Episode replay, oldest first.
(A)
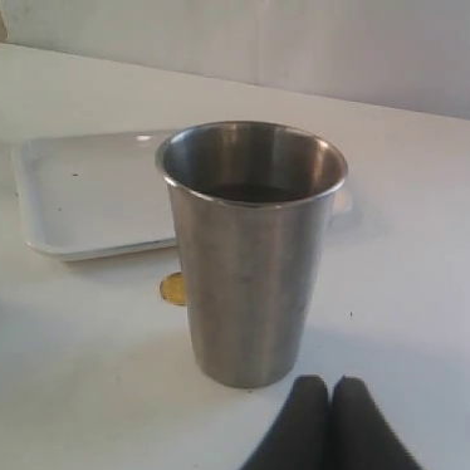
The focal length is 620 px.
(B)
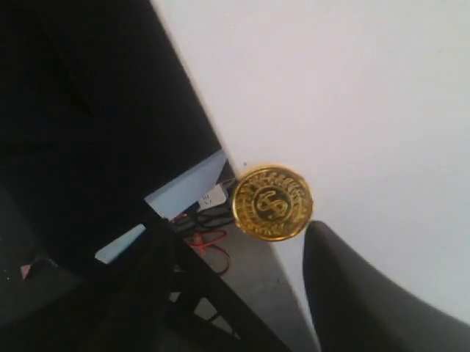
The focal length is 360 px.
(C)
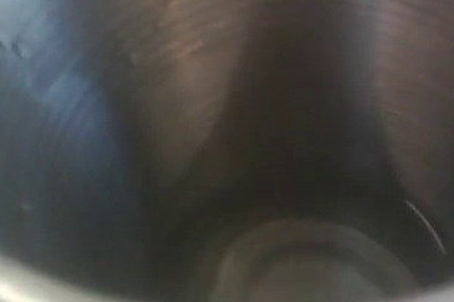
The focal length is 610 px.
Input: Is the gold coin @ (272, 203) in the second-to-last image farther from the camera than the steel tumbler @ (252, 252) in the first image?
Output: no
